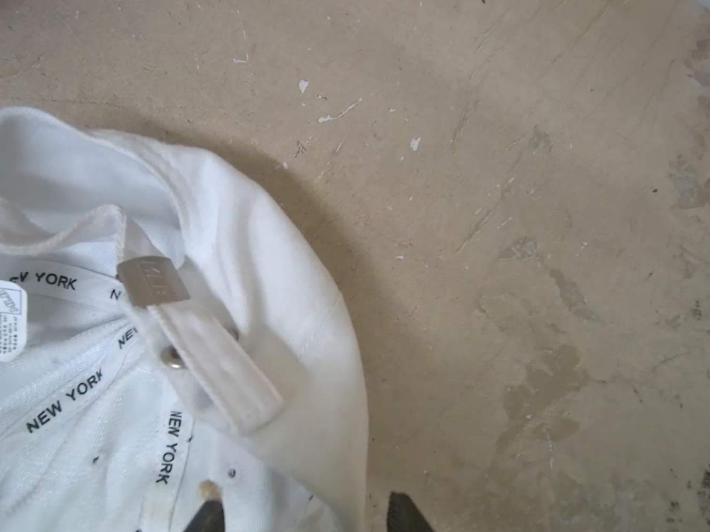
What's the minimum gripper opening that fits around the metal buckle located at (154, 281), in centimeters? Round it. 2 cm
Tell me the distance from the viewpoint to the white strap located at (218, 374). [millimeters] 108 mm
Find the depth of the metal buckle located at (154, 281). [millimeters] 124 mm
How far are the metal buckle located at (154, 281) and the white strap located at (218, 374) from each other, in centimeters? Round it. 4 cm
